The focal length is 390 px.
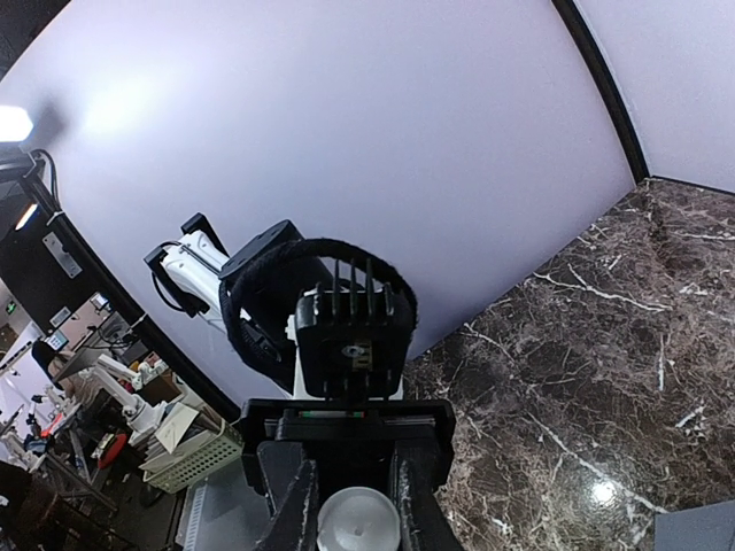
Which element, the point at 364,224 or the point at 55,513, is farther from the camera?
the point at 55,513

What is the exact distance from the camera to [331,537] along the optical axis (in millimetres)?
78

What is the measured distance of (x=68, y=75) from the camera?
50.2 centimetres

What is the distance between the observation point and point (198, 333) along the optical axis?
27.33 inches

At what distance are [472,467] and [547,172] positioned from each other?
545 millimetres

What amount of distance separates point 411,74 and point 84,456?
3.619 metres

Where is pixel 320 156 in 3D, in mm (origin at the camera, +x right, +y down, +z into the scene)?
(-58, -195, 620)

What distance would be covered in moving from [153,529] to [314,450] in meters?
2.773

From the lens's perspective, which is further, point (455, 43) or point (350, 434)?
point (455, 43)

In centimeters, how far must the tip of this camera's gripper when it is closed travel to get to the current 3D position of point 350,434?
6.9

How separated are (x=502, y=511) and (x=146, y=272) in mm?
662

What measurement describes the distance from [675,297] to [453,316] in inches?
16.23

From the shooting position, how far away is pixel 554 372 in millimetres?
480

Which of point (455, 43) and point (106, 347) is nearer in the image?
point (455, 43)

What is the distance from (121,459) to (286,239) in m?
3.789

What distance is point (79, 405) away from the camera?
2588 millimetres

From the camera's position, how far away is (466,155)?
64.9cm

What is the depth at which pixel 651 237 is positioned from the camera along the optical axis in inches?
21.05

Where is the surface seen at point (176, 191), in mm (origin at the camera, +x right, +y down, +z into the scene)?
(-303, -143, 604)

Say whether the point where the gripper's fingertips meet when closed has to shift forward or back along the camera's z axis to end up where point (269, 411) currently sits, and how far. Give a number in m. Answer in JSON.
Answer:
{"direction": "forward", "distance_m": 0.082}

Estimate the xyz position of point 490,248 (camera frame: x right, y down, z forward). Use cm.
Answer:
(25.1, -5.2, 70.7)

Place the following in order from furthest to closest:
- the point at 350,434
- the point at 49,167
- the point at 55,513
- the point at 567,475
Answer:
the point at 55,513, the point at 49,167, the point at 567,475, the point at 350,434

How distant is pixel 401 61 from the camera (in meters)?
0.585

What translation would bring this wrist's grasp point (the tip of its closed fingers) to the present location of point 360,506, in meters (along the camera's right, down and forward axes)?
(0.000, 0.002, -0.012)

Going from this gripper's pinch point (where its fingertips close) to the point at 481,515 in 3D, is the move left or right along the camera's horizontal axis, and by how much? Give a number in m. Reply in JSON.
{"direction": "right", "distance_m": 0.142}

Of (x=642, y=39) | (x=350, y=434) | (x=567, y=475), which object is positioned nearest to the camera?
(x=350, y=434)

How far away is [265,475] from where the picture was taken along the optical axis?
0.141m
